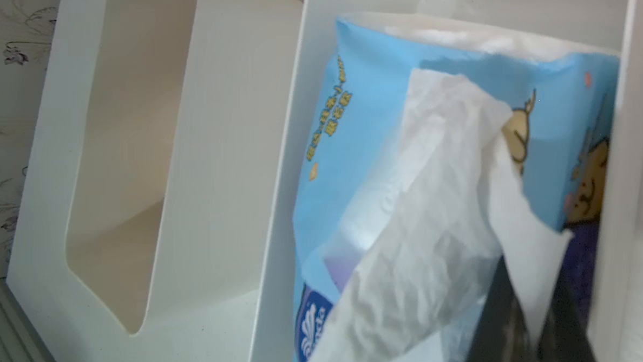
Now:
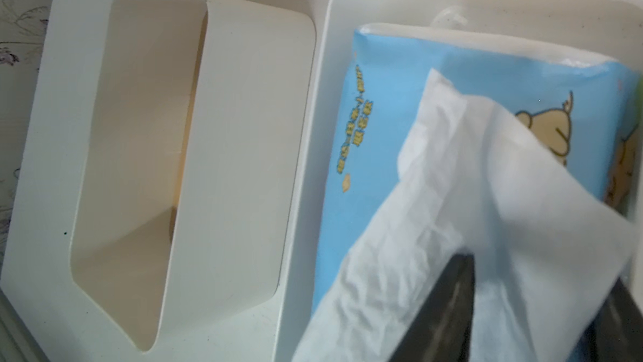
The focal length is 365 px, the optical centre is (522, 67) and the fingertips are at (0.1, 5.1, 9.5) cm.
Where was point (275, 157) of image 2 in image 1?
[262, 143]
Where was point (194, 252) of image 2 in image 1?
[179, 236]
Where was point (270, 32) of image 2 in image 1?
[259, 14]
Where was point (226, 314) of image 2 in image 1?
[214, 301]
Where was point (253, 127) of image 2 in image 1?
[239, 111]
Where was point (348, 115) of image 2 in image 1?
[324, 103]
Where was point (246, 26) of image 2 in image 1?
[234, 6]
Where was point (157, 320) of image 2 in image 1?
[144, 304]
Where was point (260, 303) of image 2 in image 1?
[249, 292]
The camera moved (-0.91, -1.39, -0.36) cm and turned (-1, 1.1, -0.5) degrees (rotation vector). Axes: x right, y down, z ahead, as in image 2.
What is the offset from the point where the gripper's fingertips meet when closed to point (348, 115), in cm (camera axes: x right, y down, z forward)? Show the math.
Match in image 1: (324, 103)
Lens distortion: small
With the camera's turn undone = (324, 103) rotated by (1, -1.1, 0.5) degrees = (315, 95)
Disparity in x = 315 - 348 = -33 px
Pixels from centre = 315 - 522 = -207 px
Depth = (focal length · move right - pixels from centre · move ahead) / disparity = (365 · (-0.91) - (-207) · (-0.36)) / (-33) = (-332.15 - 74.52) / (-33) = -406.67 / (-33) = 12.3 cm
Right of the camera = (x - centre x) · depth / focal length = (348 - 522) · 12.3 / 365 = -5.9 cm
Down from the camera = (y - centre y) · depth / focal length = (115 - 67) · 12.3 / 365 = 1.6 cm
Offset = (right, down, depth) - fingertips = (-5.9, 1.6, 12.3) - (0.1, 5.1, 9.5) = (-6.0, -3.5, 2.8) cm
Between the fingers? no
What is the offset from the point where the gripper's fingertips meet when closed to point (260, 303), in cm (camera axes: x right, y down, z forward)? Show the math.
Match in image 1: (249, 292)
Lens distortion: small, but non-square pixels can throw off triangulation
Depth ≈ 22.4 cm
Right of the camera ≈ -16.1 cm
Down from the camera ≈ 13.5 cm
Offset = (right, down, depth) - fingertips = (-16.1, 13.5, 22.4) - (0.1, 5.1, 9.5) = (-16.2, 8.4, 12.9) cm
Between the fingers? no
